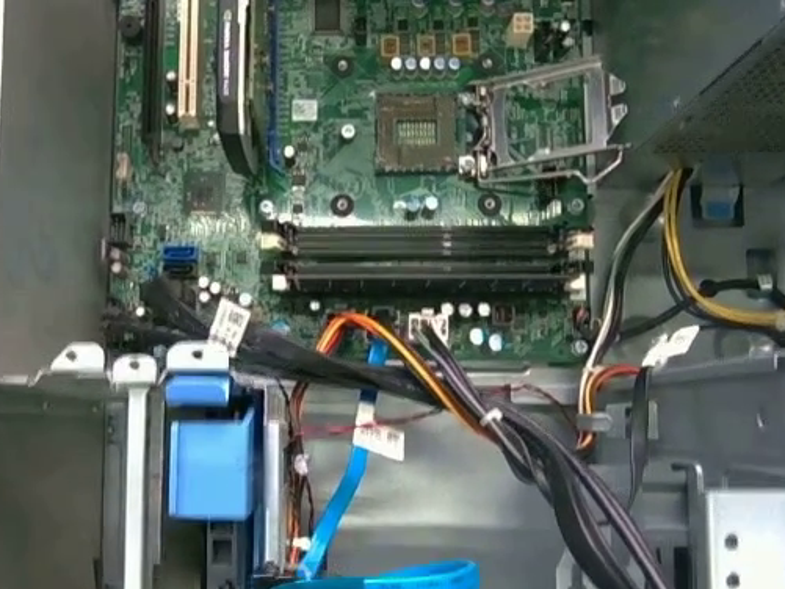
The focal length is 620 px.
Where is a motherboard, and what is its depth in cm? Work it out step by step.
Pixel: (378, 157)
Edges: (115, 156), (589, 184)
Size in the image = √((589 - 115)² + (184 - 156)²) = 475 px
True size ≈ 24.6 cm
Depth = focal length × true size / size in the image = 620 × 24.6 / 475 = 32.1 cm
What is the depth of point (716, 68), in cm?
22.3
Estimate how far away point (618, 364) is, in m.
0.287
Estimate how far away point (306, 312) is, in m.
0.316
